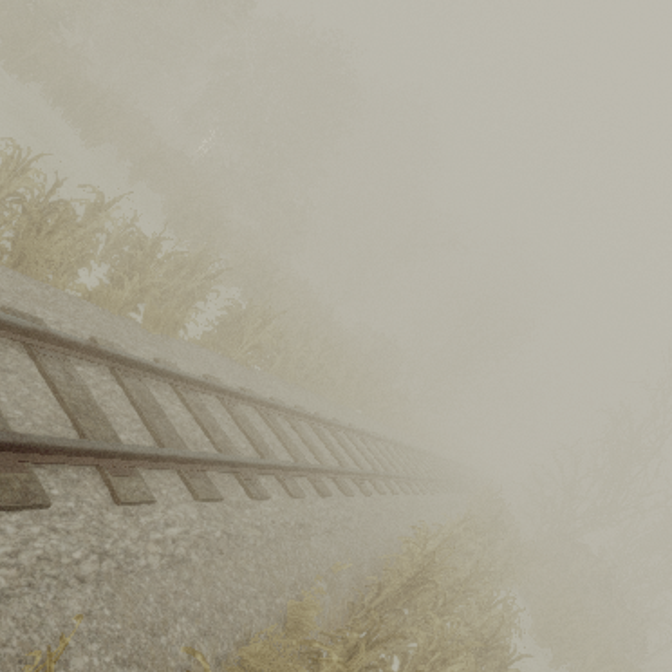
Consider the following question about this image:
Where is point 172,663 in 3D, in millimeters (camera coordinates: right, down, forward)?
(-1253, 2539, 4339)

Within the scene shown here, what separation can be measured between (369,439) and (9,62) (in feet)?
52.2

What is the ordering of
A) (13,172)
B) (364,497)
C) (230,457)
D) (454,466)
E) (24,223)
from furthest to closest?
(454,466) > (364,497) > (13,172) > (24,223) > (230,457)

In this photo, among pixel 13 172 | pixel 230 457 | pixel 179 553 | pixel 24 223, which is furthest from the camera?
pixel 13 172

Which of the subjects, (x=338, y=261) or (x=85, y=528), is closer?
(x=85, y=528)

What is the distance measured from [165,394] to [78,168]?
1301 centimetres

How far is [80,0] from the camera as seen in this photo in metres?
22.6

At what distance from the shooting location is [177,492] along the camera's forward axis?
232 inches

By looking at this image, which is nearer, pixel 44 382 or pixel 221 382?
pixel 44 382

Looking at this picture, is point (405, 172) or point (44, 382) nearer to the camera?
point (44, 382)

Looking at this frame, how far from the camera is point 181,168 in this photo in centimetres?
2476

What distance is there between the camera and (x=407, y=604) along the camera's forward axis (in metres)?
8.65

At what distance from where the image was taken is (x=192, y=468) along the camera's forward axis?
20.9 feet

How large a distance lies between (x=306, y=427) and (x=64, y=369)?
6.72 metres

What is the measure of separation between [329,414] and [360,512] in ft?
15.0

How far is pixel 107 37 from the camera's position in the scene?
31.5 m

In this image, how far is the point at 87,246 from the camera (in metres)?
9.73

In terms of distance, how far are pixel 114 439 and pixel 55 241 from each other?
368cm

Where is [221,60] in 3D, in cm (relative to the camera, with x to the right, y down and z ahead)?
(-575, -1385, 3057)

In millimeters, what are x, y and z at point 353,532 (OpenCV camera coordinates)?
(314, 3435, 9828)
